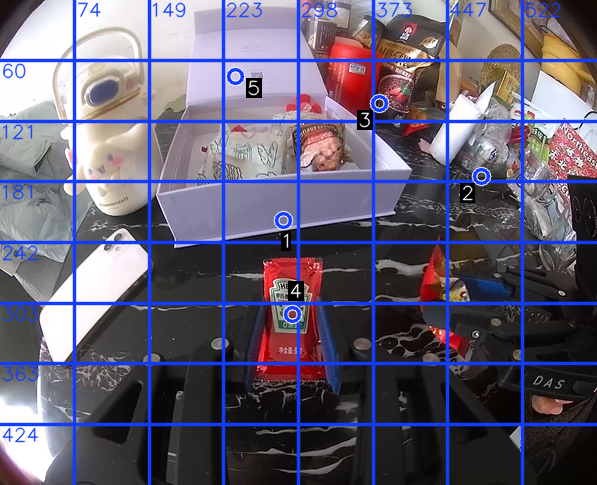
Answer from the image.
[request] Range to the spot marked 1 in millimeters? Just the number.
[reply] 197
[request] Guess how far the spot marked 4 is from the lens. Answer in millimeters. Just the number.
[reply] 121
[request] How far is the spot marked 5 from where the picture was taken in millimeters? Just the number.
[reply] 290
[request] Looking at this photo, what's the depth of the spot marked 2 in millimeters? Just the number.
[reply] 328
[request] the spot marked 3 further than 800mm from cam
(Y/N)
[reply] N
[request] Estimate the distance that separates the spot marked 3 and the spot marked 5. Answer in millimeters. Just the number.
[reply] 288
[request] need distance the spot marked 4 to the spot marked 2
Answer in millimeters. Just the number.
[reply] 463
